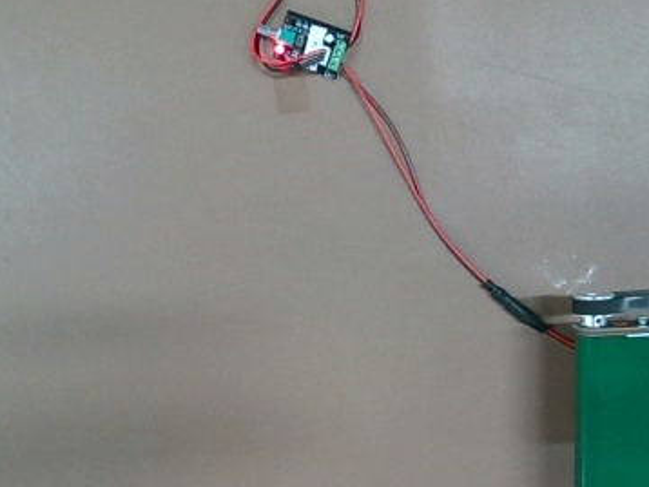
**Is it more than 30 cm from the camera to the spot at (269, 158)?**
yes

**How much distance separates the camera from the spot at (187, 136)? Reply in plain English.**
53.3 cm, roughly.

**Looking at this photo, what's the depth of the spot at (174, 180)? Reply in plain English.**
Estimated at 53.5 cm.

**Depth to the spot at (374, 484), please. Reply in plain English.**
Close to 54.5 cm.

**How far are the spot at (31, 185) and the spot at (285, 64) from each other? Reply in plain English.**
Roughly 21.2 cm.

**What's the depth to the spot at (285, 64)? Reply in plain English.**
It's roughly 51.8 cm from the lens.

